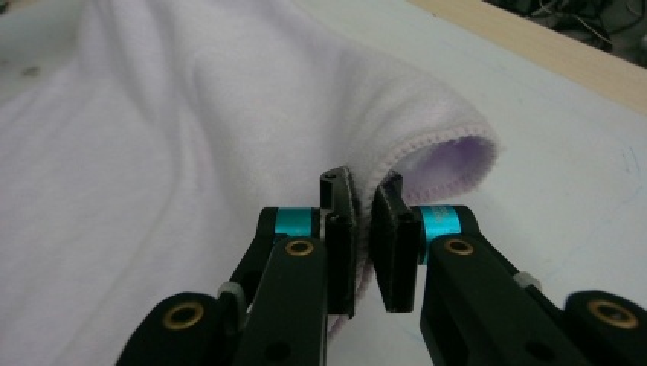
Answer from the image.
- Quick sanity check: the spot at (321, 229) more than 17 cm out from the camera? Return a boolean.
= False
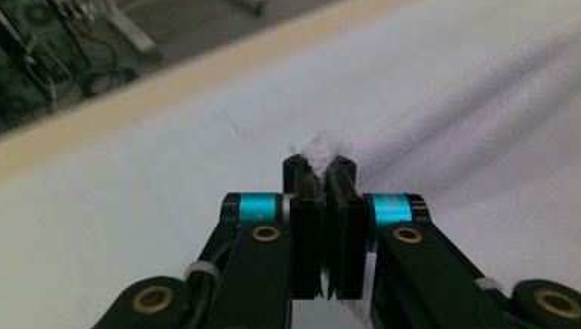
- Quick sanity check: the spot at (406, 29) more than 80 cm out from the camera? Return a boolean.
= False
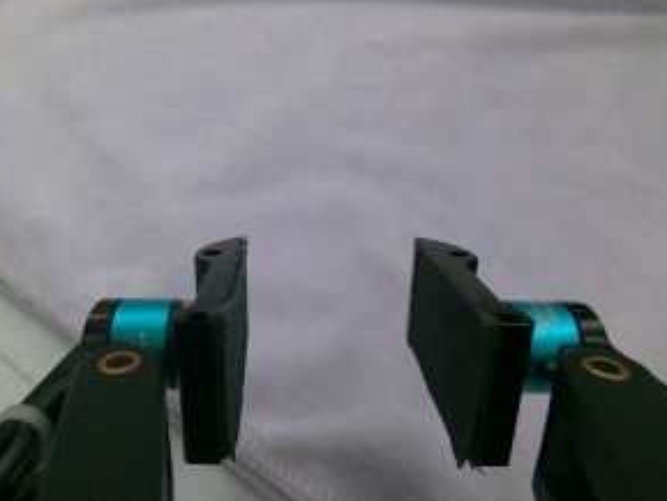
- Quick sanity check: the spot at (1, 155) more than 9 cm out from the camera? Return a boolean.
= True
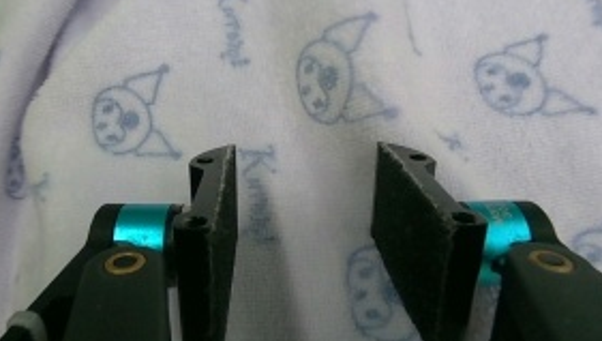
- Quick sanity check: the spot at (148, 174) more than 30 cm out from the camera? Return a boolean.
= False
